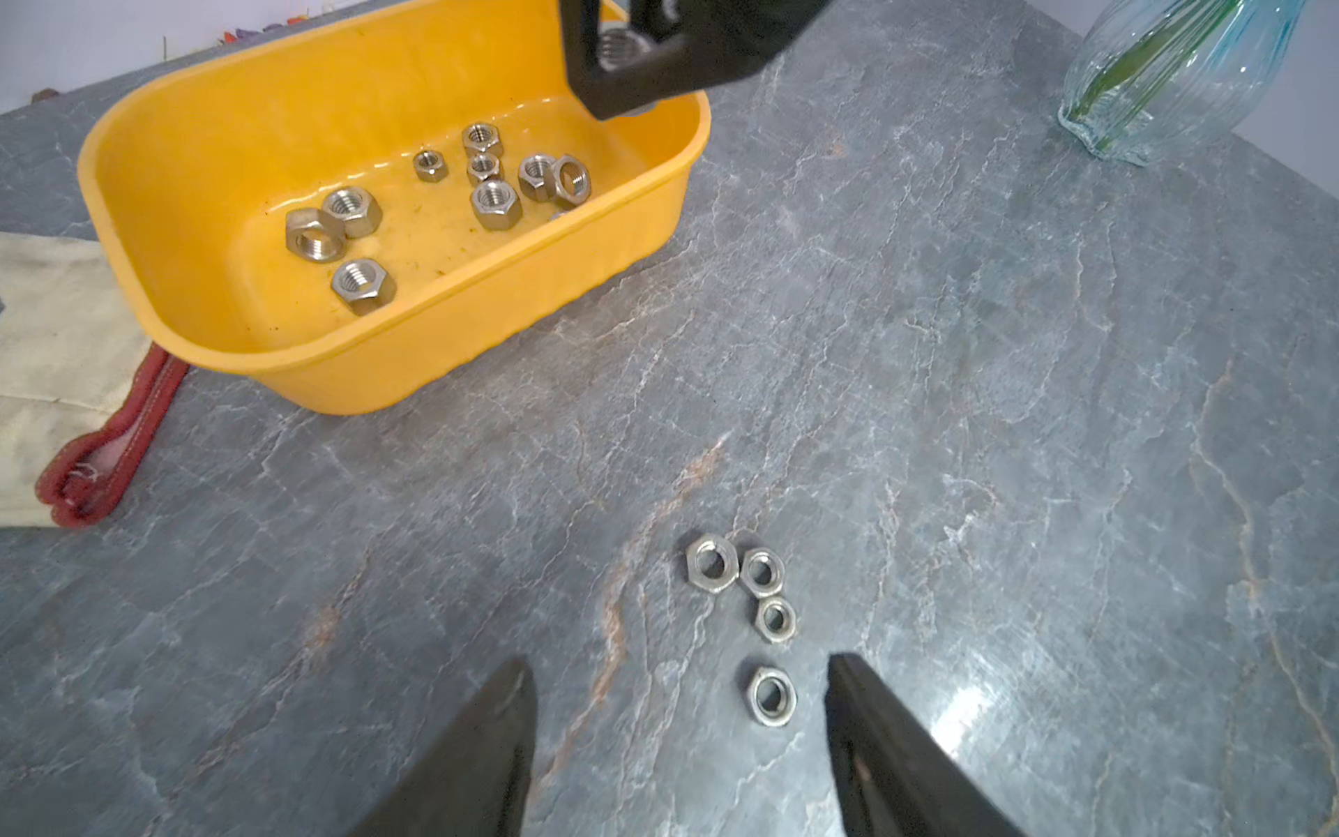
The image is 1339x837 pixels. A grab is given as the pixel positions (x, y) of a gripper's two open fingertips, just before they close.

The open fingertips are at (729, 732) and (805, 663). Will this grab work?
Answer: Yes

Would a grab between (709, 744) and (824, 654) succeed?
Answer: Yes

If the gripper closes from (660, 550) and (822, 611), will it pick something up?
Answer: Yes

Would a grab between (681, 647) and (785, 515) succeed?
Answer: Yes

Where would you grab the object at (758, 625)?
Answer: [[715, 638], [772, 528]]

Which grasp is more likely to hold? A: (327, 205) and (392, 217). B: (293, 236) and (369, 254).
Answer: B

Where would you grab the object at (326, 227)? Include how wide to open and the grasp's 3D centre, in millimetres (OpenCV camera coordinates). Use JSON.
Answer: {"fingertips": [[287, 279], [393, 196]], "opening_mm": 70, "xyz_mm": [-180, -89, 254]}

